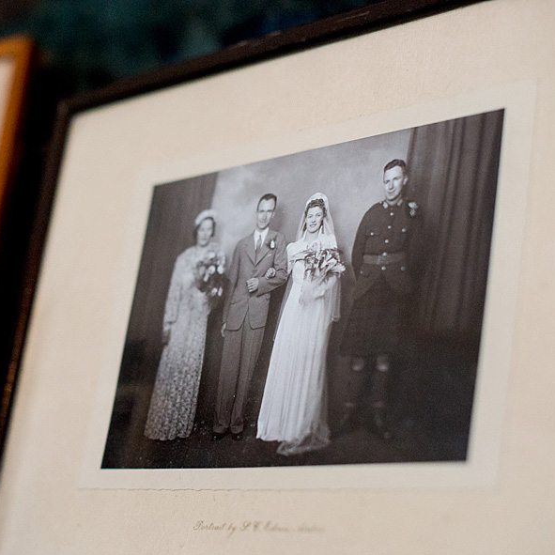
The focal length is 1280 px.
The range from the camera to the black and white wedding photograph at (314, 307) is 568 millimeters.
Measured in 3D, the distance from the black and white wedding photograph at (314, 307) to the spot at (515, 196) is 99 millimeters.
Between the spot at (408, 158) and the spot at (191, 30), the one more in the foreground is the spot at (408, 158).
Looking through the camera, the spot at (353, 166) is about 582 millimeters away.
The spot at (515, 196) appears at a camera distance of 533 millimeters.
